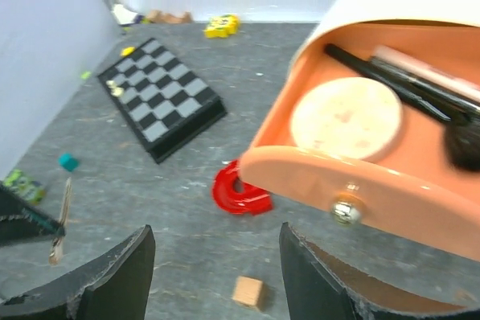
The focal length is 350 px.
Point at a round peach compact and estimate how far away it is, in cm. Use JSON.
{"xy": [346, 120], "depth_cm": 28.8}
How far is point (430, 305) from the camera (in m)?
0.068
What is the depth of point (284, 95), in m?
0.309
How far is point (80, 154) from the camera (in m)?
0.708
